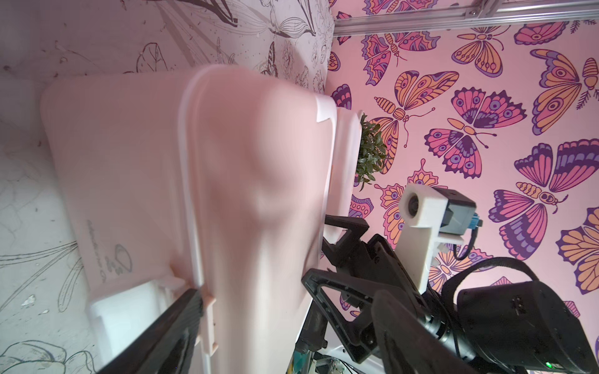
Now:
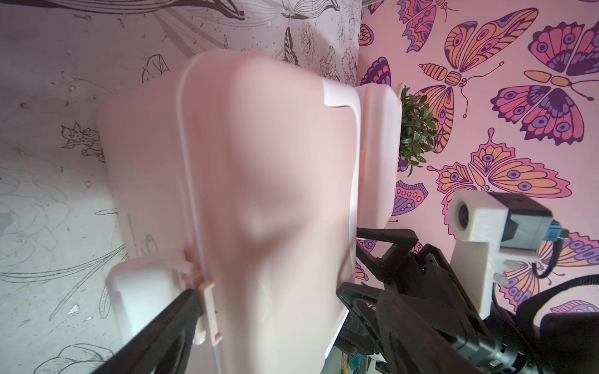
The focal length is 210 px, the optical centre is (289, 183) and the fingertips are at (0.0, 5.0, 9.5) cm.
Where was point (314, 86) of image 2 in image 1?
[311, 106]
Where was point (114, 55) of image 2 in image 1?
[111, 35]
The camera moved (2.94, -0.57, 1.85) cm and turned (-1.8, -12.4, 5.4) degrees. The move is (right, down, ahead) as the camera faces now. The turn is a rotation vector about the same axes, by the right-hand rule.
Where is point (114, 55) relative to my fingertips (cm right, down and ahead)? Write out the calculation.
In image 1: (111, 35)
Lens distortion: small
With the camera's turn undone = (111, 35) rotated by (1.8, 12.4, -5.4) degrees = (164, 61)
Disparity in x = 164 - 114 = 50 px
Pixels from centre = 164 - 289 = -125 px
Depth = (focal length * move right - pixels from centre * move ahead) / disparity = (210 * 2.94 - (-125) * 1.85) / 50 = (617.4 - (-231.25)) / 50 = 848.65 / 50 = 17.0 cm
Right of the camera ~ -14.2 cm
Down from the camera ~ -9.8 cm
Offset = (right, down, depth) - fingertips = (-14.2, -9.8, 17.0) - (0.0, 5.0, 9.5) = (-14.2, -14.8, 7.5) cm
Between the fingers? no
